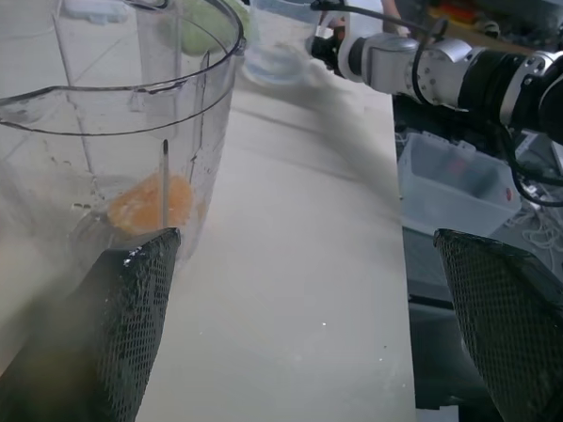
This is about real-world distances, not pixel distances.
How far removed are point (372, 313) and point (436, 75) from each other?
0.747ft

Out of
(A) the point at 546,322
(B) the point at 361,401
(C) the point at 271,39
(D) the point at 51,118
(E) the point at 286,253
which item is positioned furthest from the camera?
(C) the point at 271,39

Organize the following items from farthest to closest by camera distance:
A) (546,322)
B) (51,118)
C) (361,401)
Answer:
(361,401), (51,118), (546,322)

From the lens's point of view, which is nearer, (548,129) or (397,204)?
(548,129)

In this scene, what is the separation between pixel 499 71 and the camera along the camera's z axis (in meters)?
0.309

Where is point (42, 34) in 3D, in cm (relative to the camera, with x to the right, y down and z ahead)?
(-12.6, -9.4, 19.1)

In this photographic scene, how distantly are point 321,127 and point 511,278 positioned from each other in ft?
1.287

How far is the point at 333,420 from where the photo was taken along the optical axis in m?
0.230

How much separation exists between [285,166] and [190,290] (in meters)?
0.170

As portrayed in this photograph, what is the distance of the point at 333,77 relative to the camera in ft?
1.770

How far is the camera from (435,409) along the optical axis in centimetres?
40.1

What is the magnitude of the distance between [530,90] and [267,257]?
24.7 cm

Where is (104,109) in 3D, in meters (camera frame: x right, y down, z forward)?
(-0.058, -0.034, 0.120)

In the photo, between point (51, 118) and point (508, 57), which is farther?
point (508, 57)

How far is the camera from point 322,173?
15.28 inches

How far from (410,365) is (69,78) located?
0.958ft

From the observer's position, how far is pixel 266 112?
1.450 ft

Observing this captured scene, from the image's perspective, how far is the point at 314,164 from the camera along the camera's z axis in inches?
15.55

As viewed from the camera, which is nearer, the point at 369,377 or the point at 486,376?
the point at 486,376

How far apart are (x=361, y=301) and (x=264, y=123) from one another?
0.232m

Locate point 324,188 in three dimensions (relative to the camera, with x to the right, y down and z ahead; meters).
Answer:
(0.043, -0.023, 0.374)

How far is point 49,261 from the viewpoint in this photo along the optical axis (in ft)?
0.859

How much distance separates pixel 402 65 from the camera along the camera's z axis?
0.377 m
